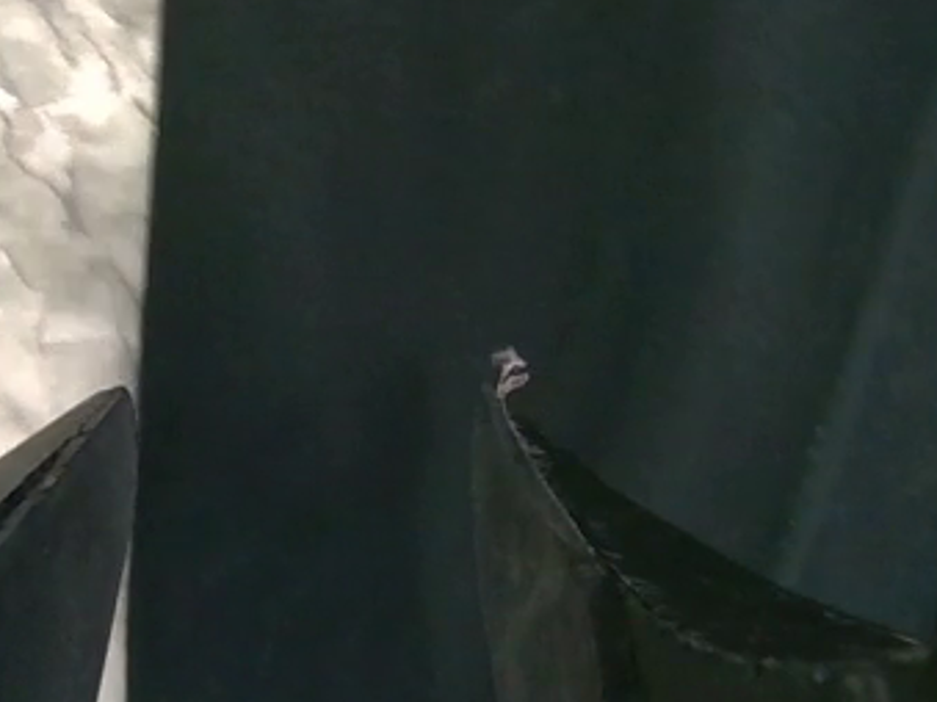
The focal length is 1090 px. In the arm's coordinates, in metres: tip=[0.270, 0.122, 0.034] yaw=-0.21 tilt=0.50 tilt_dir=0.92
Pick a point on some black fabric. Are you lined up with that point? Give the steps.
Black fabric: at (675, 9)
Spot straight below the gripper: (268, 336)
Offset right in the image ≈ 0.063 m
Offset up in the image ≈ 0.049 m
Image right, in the arm's axes = (cos(yaw), sin(yaw)) = (cos(-0.21), sin(-0.21)) = (0.978, -0.208)
Image up, in the arm's axes = (-sin(yaw), cos(yaw)) = (0.208, 0.978)
Move = offset right × image right + offset up × image up = 0.063 × (0.978, -0.208) + 0.049 × (0.208, 0.978) = (0.072, 0.035) m
Target = tip + move = (0.270, 0.122) + (0.072, 0.035) = (0.342, 0.157) m
Distance to move = √(0.072² + 0.035²) = 0.080 m
Lined up (within 0.02 m)? 0.080 ≥ 0.02, so no
